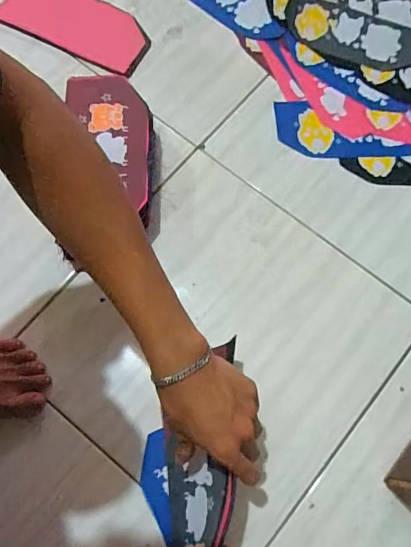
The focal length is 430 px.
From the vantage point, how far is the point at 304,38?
72.9 centimetres

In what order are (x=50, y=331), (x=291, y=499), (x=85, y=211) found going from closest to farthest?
(x=85, y=211) < (x=291, y=499) < (x=50, y=331)

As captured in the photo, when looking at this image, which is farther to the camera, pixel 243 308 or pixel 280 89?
pixel 280 89

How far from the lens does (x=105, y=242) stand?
0.34m

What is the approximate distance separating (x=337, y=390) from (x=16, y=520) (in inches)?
16.30

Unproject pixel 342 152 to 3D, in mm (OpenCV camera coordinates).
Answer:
(203, -175, 662)

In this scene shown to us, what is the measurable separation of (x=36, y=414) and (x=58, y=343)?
0.10 meters

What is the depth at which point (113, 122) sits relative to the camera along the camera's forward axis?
585 millimetres

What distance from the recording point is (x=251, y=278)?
1.879ft

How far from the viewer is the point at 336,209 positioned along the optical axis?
0.62m

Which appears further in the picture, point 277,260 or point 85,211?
point 277,260

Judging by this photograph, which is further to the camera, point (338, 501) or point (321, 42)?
point (321, 42)

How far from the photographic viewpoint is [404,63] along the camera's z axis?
709 millimetres

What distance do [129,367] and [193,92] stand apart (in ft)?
1.40

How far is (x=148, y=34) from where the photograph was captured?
2.411ft

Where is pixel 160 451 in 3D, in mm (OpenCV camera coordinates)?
(-54, 217, 497)

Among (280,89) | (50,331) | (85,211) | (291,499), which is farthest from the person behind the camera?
(280,89)

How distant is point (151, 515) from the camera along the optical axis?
46.7 cm

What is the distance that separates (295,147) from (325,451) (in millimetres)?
437

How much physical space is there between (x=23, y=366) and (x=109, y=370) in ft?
0.34

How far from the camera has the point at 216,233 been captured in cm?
59.7

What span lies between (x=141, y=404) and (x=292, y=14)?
65.0cm

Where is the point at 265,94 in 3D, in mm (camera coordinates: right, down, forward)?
(92, -269, 690)
